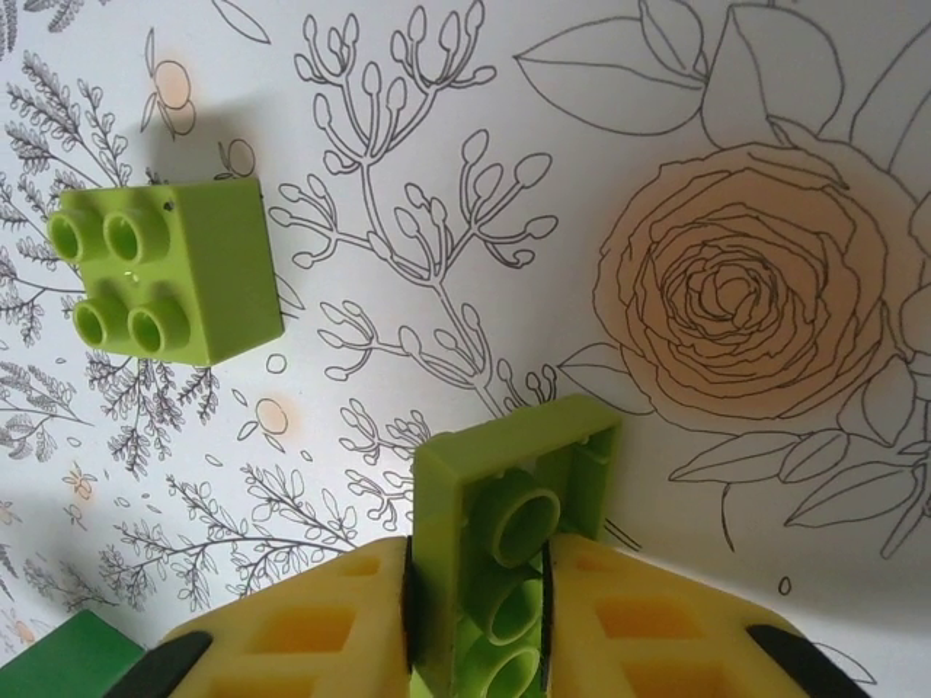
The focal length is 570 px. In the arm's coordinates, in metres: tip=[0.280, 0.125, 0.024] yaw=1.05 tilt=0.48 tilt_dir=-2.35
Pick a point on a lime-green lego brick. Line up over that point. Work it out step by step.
Lime-green lego brick: at (502, 495)
Spot straight below the gripper: (476, 564)
Error right in the picture ≈ 0.008 m
Error up in the picture ≈ 0.021 m
Picture right, in the arm's axes = (cos(yaw), sin(yaw)) = (cos(1.05), sin(1.05)) = (0.498, 0.867)
Picture up, in the arm's axes = (-sin(yaw), cos(yaw)) = (-0.867, 0.498)
Move = error right * picture right + error up * picture up = 0.008 * (0.498, 0.867) + 0.021 * (-0.867, 0.498) = (-0.014, 0.017) m
New position = tip + move = (0.280, 0.125) + (-0.014, 0.017) = (0.266, 0.142) m
Length of the move = sqrt((-0.014)^2 + 0.017^2) = 0.022 m
Lined up before moving (within 0.02 m)? 0.022 >= 0.02, so no
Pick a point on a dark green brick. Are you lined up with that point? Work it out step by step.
Dark green brick: at (73, 655)
Spot straight below the gripper: (476, 564)
Error right in the picture ≈ -0.153 m
Error up in the picture ≈ -0.093 m
Picture right, in the arm's axes = (cos(yaw), sin(yaw)) = (cos(1.05), sin(1.05)) = (0.498, 0.867)
Picture up, in the arm's axes = (-sin(yaw), cos(yaw)) = (-0.867, 0.498)
Move = error right * picture right + error up * picture up = -0.153 * (0.498, 0.867) + (-0.093) * (-0.867, 0.498) = (0.004, -0.179) m
New position = tip + move = (0.280, 0.125) + (0.004, -0.179) = (0.284, -0.054) m
Length of the move = sqrt(0.004^2 + (-0.179)^2) = 0.179 m
Lined up (within 0.02 m)? 0.179 >= 0.02, so no
